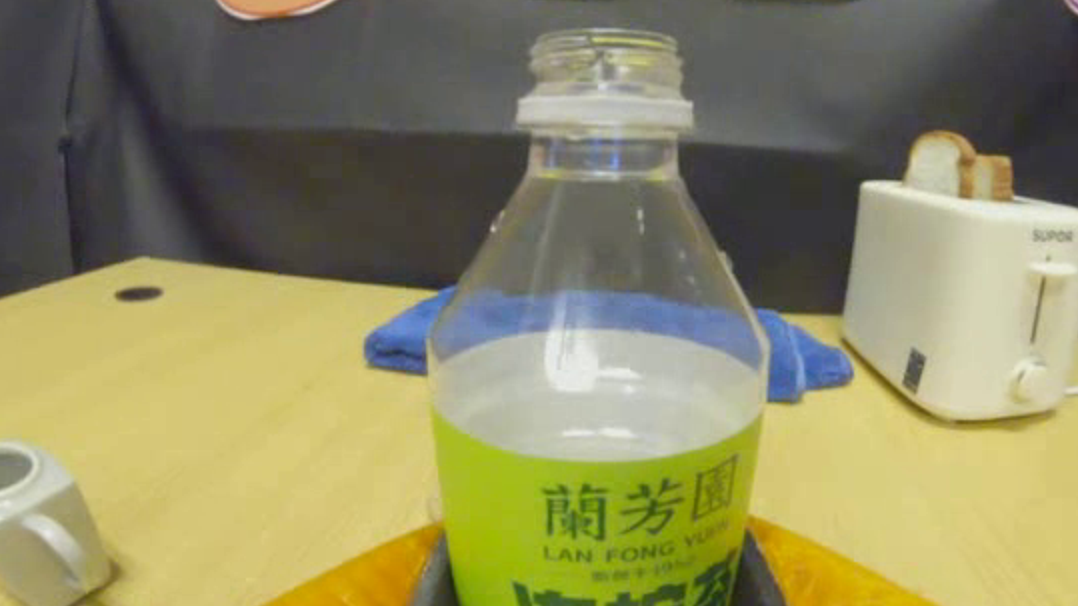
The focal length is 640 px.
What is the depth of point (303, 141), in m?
0.707
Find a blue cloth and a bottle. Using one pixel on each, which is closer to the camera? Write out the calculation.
Blue cloth: pixel (807, 363), depth ≈ 47.1 cm
Bottle: pixel (593, 339), depth ≈ 9.9 cm
Compare the depths: 9.9 < 47.1
Closer: bottle
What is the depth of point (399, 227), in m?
0.699
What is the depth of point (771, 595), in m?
0.100
